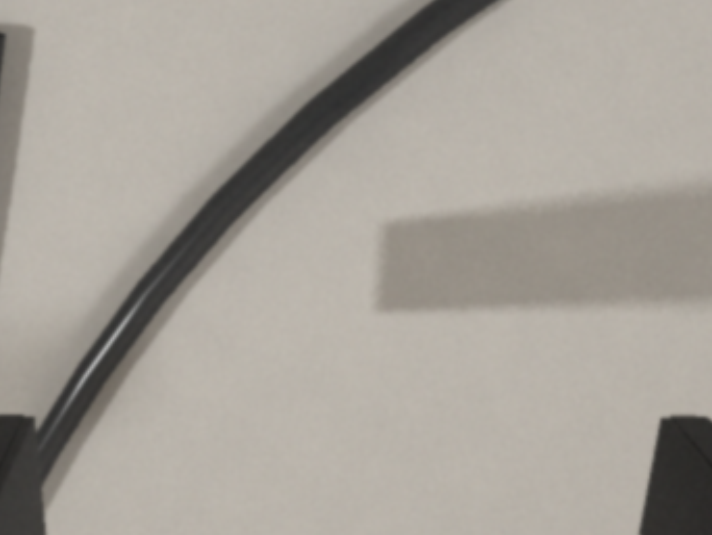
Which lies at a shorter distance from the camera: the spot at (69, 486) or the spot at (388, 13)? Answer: The spot at (388, 13).
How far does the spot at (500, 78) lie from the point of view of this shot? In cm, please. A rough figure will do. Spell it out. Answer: Fourteen centimetres.
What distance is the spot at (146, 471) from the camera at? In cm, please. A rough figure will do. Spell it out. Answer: Sixteen centimetres.
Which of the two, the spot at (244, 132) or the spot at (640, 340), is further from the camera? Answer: The spot at (640, 340).
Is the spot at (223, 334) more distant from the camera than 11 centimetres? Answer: Yes.
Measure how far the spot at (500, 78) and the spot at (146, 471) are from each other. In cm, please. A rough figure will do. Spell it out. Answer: Ten centimetres.
